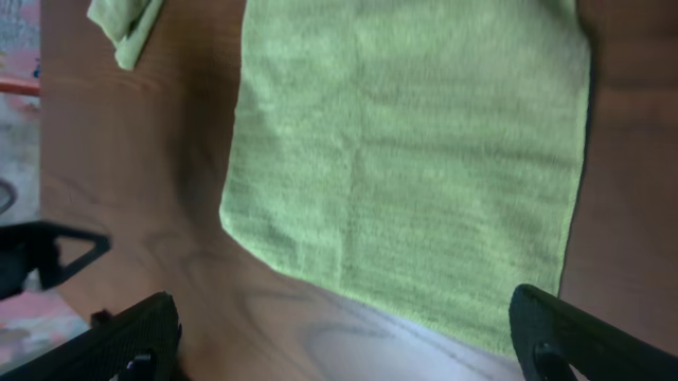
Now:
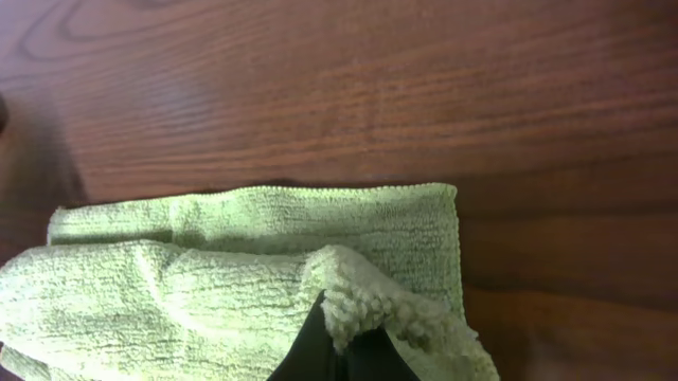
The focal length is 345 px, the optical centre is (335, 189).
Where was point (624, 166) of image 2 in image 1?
out of view
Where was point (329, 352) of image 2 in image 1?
on the gripper
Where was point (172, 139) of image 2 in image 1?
out of view
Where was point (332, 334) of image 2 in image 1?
on the gripper
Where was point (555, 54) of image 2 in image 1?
out of view
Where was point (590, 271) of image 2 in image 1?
out of view
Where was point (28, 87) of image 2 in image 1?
out of view
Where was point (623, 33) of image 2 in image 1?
out of view
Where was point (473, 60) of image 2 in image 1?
out of view
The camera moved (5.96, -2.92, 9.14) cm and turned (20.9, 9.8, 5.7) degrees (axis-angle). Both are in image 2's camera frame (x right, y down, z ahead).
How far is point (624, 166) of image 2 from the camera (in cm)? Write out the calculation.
In image 1: out of view, so can't triangulate
Depth ≈ 11.5 cm
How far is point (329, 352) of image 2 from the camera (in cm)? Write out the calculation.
In image 1: it moves with the camera, so can't triangulate
Depth ≈ 6.4 cm
